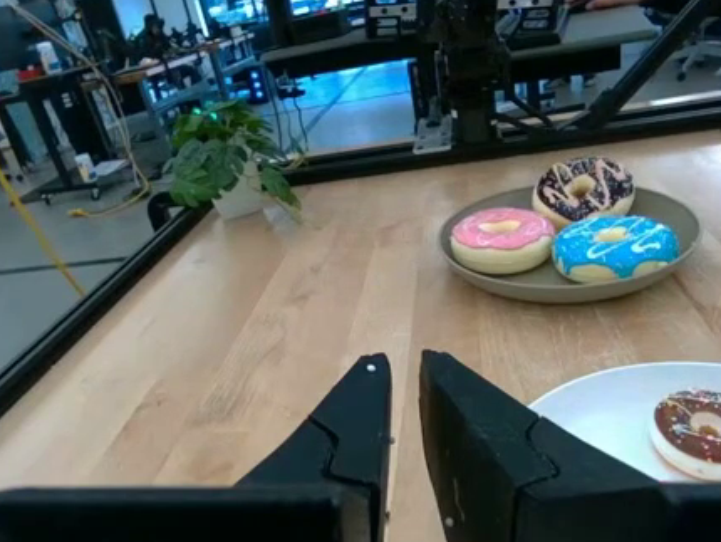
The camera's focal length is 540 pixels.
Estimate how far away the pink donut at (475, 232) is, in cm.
43.3
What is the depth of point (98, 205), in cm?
384.0
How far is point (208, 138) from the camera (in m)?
0.678
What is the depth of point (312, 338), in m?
0.420
